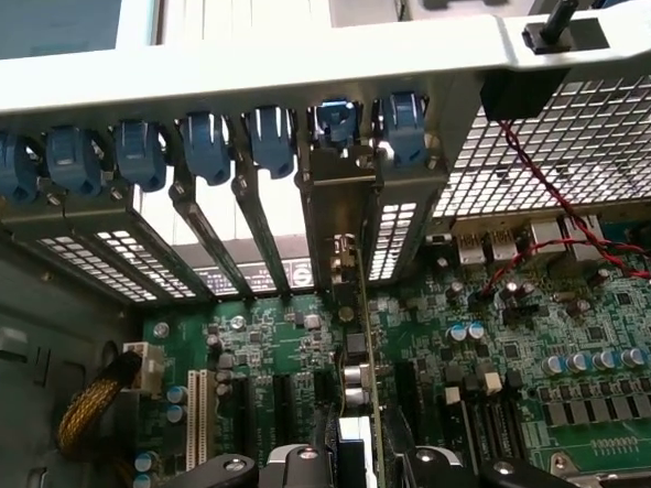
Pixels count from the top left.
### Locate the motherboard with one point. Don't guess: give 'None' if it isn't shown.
column 565, row 350

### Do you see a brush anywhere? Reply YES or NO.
NO.

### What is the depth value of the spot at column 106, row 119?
Roughly 124 mm.

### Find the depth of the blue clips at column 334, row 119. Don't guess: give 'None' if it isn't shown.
Around 134 mm.

